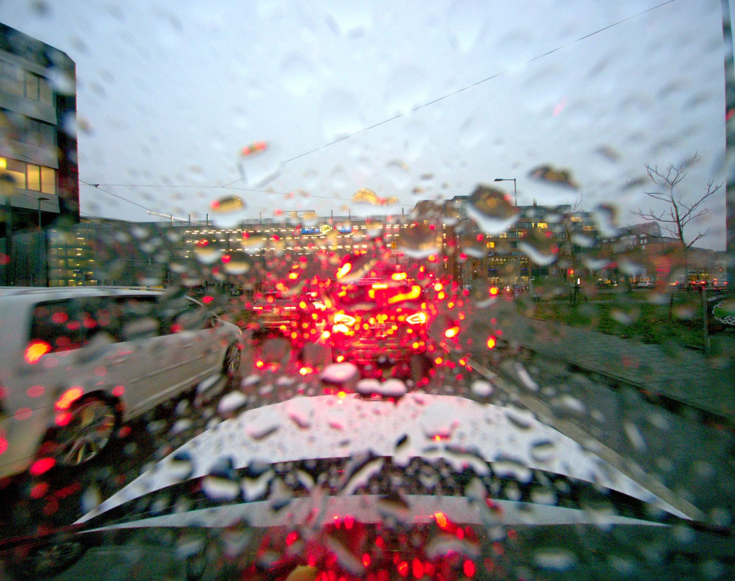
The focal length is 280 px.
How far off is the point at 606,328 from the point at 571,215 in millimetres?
9014

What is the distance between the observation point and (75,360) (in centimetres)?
239

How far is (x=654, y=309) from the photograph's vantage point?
1214 centimetres

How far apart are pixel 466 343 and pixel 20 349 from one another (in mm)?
7910

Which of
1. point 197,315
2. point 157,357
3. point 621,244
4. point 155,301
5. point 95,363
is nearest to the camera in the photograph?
point 95,363

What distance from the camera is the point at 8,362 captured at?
197cm

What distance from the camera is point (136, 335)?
305cm

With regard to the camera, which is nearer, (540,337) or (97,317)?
(97,317)

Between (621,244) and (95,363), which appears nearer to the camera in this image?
(95,363)

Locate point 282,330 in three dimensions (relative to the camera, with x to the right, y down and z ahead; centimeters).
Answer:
(-326, 149, 996)

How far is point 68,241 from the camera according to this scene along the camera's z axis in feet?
261

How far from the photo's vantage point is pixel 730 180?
500 cm

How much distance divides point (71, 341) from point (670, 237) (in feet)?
44.5

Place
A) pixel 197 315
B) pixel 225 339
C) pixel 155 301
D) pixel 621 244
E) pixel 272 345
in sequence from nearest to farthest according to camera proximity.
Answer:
pixel 155 301 → pixel 197 315 → pixel 225 339 → pixel 272 345 → pixel 621 244

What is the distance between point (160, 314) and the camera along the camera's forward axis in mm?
3472

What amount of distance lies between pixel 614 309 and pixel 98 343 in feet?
58.2

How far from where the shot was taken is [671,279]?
2234 inches

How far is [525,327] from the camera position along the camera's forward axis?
9277 millimetres

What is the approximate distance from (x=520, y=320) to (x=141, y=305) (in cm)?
1127

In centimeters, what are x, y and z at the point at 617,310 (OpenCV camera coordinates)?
(1156, 99, 1300)

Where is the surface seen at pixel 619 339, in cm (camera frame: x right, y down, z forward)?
(602, 122, 671)

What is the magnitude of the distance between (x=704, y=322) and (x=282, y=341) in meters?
10.6

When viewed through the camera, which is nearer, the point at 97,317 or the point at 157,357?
the point at 97,317
